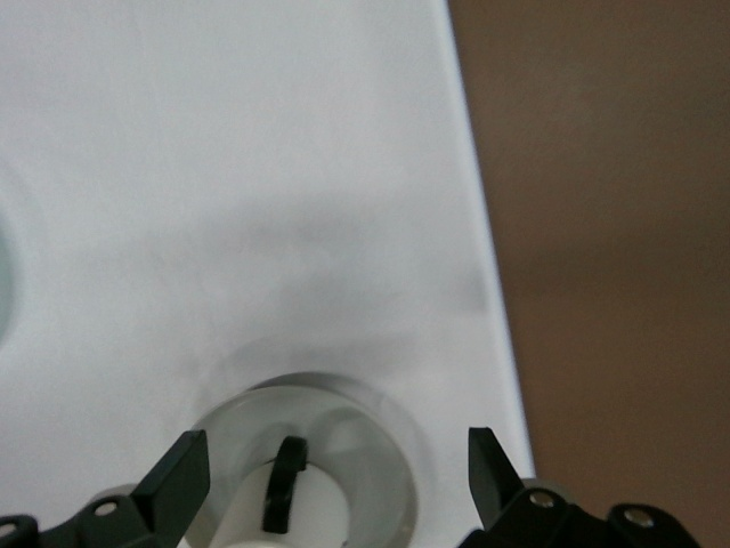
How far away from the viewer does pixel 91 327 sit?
1.074 ft

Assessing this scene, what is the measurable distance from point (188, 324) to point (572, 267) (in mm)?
273

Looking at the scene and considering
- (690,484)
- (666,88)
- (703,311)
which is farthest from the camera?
(690,484)

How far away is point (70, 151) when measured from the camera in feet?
0.984

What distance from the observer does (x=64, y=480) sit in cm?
35.8

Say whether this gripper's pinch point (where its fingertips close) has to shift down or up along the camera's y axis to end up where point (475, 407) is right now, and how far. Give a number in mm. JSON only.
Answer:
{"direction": "down", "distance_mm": 36}

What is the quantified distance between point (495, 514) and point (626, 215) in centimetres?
24.2

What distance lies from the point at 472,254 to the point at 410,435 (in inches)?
5.65

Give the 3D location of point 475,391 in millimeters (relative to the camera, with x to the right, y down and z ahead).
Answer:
(78, 83, 319)

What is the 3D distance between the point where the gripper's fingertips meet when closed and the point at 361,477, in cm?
19.0

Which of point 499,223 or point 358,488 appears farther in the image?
point 358,488

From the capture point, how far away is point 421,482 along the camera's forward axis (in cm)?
33.8

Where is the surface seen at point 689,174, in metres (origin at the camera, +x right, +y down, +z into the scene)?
(0.205, -0.065, 0.279)

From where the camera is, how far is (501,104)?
27.7 centimetres

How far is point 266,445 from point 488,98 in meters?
0.287

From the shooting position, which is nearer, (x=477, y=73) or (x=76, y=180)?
(x=477, y=73)

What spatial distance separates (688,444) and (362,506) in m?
0.244

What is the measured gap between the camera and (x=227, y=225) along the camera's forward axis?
304 millimetres

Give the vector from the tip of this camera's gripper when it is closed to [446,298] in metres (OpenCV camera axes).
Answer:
(0.065, -0.044, 0.142)

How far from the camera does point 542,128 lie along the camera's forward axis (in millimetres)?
278

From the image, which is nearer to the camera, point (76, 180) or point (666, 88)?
point (666, 88)

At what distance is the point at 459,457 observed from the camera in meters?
0.331

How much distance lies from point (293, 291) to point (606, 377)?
23.0 cm

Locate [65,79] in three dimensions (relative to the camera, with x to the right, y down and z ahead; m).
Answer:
(-0.201, -0.130, 0.290)

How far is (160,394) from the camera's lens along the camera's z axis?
0.336m

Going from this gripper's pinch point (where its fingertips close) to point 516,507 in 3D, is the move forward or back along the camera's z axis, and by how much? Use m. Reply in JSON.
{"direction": "back", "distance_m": 0.062}

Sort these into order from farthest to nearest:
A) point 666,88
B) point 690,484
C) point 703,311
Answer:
1. point 690,484
2. point 703,311
3. point 666,88
